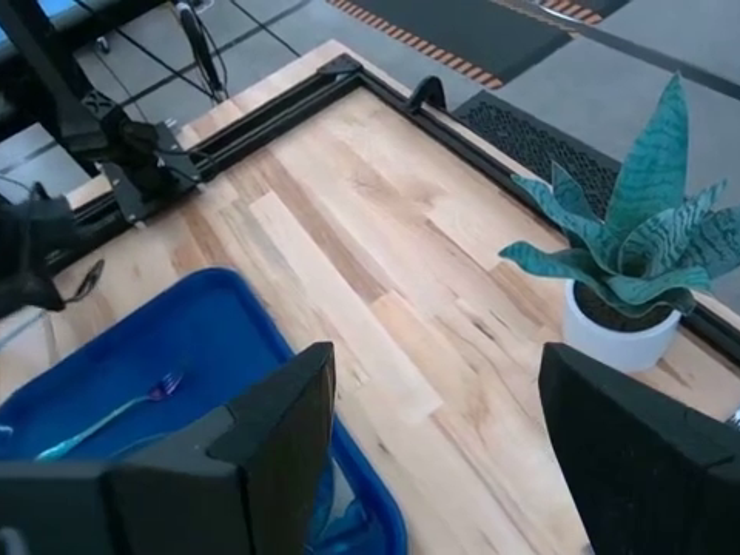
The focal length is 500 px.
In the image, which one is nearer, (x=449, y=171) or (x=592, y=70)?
(x=449, y=171)

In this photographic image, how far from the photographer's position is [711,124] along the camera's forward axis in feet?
5.923

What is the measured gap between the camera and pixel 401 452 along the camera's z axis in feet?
1.569

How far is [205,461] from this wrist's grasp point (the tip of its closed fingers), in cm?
5.9

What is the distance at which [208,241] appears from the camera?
2.391 ft

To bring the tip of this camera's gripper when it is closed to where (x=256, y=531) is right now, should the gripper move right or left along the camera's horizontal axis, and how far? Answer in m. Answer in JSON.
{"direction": "left", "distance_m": 0.030}

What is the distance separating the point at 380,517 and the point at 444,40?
2638 mm

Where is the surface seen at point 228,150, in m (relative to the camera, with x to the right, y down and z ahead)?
(-0.227, -0.205, 0.826)

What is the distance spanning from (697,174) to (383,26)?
6.218 ft

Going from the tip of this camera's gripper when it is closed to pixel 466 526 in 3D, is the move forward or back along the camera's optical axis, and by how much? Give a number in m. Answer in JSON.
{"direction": "forward", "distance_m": 0.318}

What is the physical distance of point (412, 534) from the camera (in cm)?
43.4

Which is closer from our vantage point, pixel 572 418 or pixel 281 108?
pixel 572 418

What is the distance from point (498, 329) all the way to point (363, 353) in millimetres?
149

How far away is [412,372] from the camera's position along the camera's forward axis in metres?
0.524

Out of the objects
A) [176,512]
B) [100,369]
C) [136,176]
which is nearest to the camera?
[176,512]

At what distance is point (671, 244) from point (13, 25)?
0.713 metres

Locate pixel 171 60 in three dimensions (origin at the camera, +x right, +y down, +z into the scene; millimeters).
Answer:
(-1110, -1216, 2874)

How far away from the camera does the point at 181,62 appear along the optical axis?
9.283 feet

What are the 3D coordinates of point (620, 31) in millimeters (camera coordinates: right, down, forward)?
(1164, -1142, 2281)

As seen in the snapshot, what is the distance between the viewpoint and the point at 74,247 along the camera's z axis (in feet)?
2.540

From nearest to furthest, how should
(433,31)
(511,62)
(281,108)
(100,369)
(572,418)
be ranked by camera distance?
(572,418) → (100,369) → (281,108) → (511,62) → (433,31)

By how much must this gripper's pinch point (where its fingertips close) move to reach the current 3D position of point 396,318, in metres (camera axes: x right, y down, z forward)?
(0.016, 0.026, 0.459)

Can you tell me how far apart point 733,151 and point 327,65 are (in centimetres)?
157.4

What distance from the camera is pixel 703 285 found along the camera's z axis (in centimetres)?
27.3

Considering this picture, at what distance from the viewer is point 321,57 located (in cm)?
93.4

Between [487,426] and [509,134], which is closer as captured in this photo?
[487,426]

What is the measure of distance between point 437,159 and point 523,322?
0.943 feet
